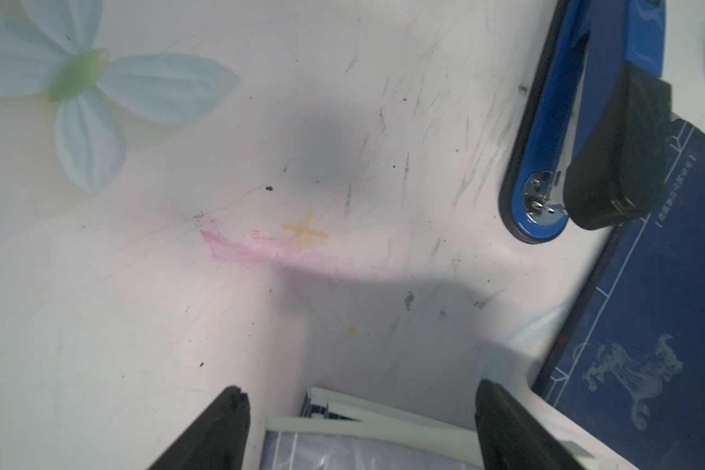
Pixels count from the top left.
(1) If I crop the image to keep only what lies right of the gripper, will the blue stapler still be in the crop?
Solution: Yes.
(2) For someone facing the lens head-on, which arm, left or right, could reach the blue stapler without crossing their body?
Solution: Left.
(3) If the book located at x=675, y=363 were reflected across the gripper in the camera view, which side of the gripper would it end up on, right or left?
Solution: Left.
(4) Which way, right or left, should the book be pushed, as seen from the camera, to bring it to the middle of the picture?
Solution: Left.
